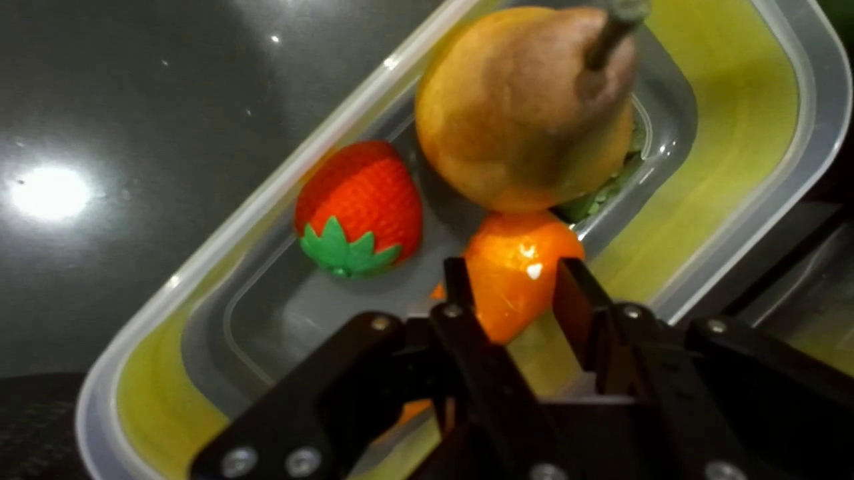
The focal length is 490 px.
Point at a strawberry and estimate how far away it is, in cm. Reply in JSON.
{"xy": [357, 219], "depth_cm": 15.6}
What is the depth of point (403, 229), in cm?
16.5
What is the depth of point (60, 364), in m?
0.194
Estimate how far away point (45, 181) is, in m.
0.184
